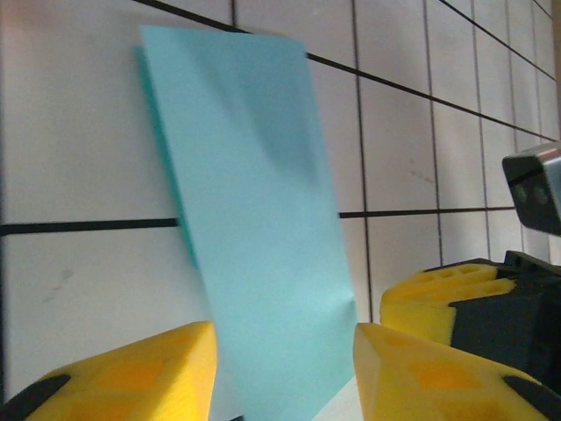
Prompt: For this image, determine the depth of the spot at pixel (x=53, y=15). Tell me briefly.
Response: Maybe 132 mm.

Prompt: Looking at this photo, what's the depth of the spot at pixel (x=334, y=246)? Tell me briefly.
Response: About 220 mm.

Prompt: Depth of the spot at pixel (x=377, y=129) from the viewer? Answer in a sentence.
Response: The spot at pixel (x=377, y=129) sits about 254 mm away.

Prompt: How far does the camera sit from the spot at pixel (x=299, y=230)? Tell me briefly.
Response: Close to 203 mm.

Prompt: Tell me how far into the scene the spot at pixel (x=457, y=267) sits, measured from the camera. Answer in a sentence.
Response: It's 200 mm away.

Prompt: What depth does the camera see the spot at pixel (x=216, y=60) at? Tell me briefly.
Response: 175 mm or so.

